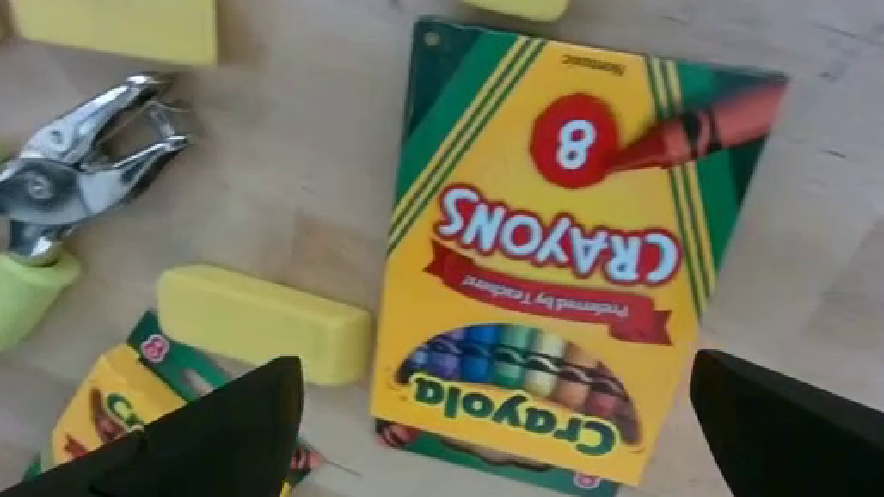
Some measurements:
**Question:** Gust hitting the yellow eraser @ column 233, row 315 on its centre-facing side: would it move right or left in the photo?
**Answer:** left

**Question:** Would someone who claims the yellow eraser lies right of the image centre be mistaken?
**Answer:** yes

